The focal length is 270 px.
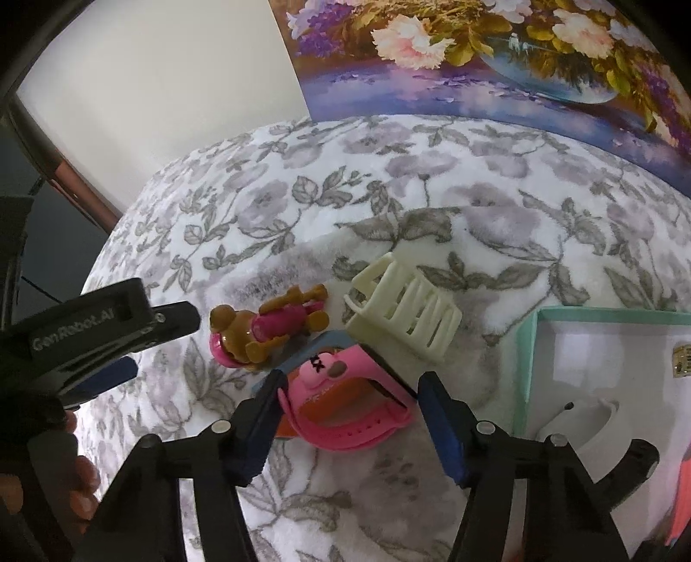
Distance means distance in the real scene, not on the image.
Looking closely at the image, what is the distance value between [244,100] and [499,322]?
46.1 cm

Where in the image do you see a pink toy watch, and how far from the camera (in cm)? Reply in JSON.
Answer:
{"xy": [346, 411], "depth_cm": 13.4}

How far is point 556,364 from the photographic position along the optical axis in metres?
0.11

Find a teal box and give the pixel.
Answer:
[536,346]

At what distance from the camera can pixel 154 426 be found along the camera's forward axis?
0.17 m

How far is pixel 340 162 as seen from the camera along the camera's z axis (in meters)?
0.24

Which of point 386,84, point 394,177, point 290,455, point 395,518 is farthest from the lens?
point 386,84

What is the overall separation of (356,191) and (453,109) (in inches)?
6.61

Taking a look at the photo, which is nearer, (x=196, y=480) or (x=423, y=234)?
(x=196, y=480)

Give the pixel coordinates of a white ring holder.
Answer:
(583, 424)

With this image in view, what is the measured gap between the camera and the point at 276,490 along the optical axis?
0.13m

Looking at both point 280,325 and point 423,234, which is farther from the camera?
point 423,234

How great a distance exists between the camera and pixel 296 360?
141mm

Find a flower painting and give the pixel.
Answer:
(475, 52)

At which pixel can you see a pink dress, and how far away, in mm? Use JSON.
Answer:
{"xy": [268, 329], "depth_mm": 136}

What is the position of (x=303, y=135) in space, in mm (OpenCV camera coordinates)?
(-59, -217, 287)

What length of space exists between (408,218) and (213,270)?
0.17 meters

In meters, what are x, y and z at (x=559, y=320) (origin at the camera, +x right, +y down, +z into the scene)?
(0.108, 0.008, 0.105)

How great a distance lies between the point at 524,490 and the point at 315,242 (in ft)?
0.66

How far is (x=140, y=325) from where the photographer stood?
7.0cm

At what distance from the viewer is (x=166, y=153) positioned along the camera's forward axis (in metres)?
0.45

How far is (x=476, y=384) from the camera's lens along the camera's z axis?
0.410 ft
